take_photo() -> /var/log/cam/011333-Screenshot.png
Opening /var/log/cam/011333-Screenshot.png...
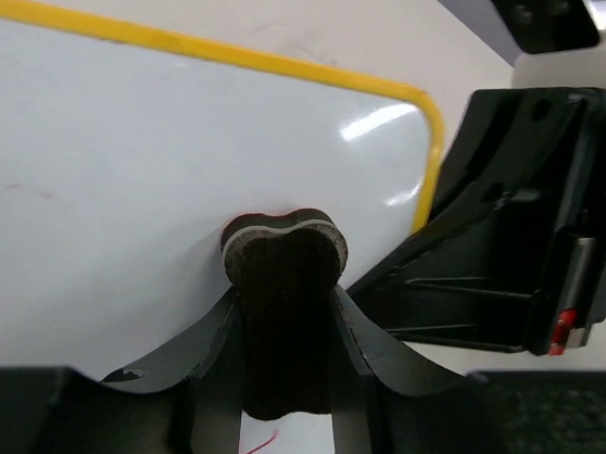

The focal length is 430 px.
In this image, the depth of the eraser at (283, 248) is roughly 12.5 centimeters.
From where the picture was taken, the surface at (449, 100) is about 40.4 centimeters away.
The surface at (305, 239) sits 12.6 centimeters from the camera.
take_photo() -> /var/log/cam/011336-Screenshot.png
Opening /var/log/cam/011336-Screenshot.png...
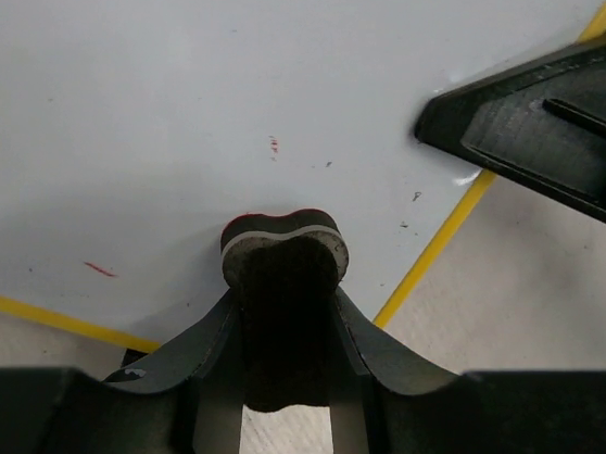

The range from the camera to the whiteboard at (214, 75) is 11.1 centimeters.
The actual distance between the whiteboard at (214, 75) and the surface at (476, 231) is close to 20.5 centimeters.
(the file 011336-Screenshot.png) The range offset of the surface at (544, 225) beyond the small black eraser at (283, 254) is 16.9 centimeters.
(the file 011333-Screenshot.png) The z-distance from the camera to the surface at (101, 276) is 13.0 centimeters.
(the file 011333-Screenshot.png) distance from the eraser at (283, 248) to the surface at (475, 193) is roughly 7.9 centimeters
